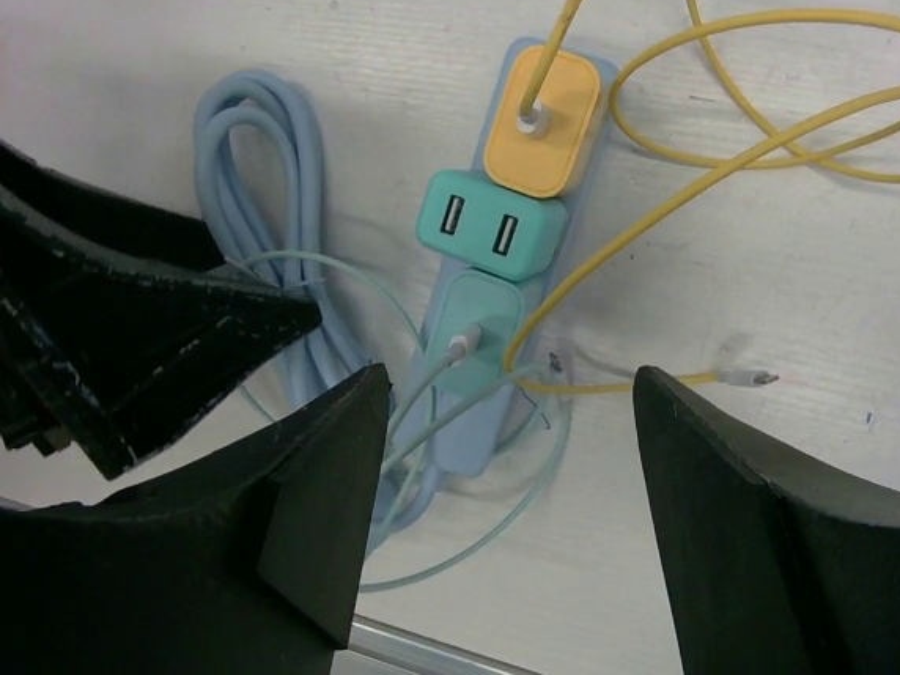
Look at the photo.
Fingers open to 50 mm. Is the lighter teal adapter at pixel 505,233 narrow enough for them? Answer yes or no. yes
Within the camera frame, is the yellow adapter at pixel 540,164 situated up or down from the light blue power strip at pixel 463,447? up
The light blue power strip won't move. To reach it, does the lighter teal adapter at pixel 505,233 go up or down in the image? down
